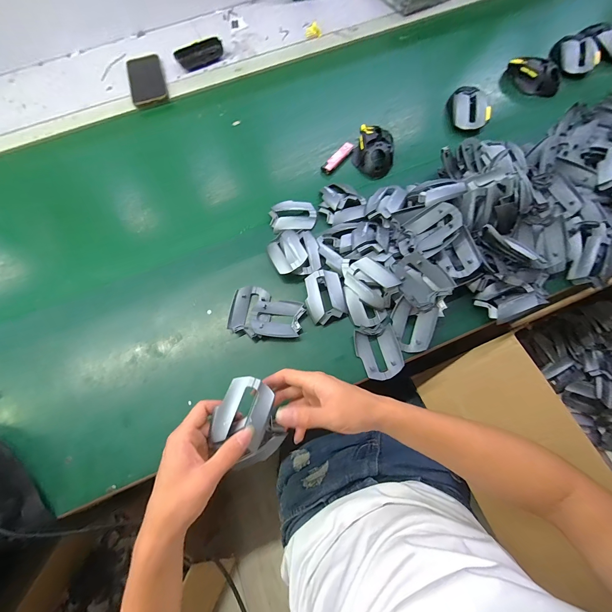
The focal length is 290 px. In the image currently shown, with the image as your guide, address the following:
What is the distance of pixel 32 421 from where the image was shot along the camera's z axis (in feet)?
1.321

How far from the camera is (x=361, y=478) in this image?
440mm

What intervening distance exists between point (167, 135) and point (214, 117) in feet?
0.342

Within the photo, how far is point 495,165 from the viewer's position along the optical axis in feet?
1.619

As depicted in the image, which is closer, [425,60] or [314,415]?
[314,415]

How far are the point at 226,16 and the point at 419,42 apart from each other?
50.3 centimetres

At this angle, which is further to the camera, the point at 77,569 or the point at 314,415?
the point at 77,569

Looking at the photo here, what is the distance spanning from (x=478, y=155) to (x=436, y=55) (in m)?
0.596

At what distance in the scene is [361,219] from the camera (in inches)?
19.35

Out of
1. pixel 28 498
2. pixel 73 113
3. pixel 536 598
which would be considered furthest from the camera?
pixel 73 113

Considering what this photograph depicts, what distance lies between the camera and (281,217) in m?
0.487

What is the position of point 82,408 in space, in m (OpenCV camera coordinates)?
(-0.319, 0.146, 0.410)

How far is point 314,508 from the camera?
428mm

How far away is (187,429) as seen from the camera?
0.295 meters

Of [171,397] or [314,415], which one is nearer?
[314,415]

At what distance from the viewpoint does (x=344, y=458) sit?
46.5cm

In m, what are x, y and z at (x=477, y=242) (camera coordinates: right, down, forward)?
(0.270, -0.100, 0.454)

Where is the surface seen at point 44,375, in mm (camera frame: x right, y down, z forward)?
(-390, 103, 429)

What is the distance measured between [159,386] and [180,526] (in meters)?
0.202

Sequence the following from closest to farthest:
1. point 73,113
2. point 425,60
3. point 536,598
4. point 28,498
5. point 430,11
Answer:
point 536,598 < point 28,498 < point 73,113 < point 430,11 < point 425,60

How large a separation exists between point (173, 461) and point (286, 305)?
245 millimetres

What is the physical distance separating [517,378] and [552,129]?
0.441 m

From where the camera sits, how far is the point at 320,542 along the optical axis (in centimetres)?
38.6
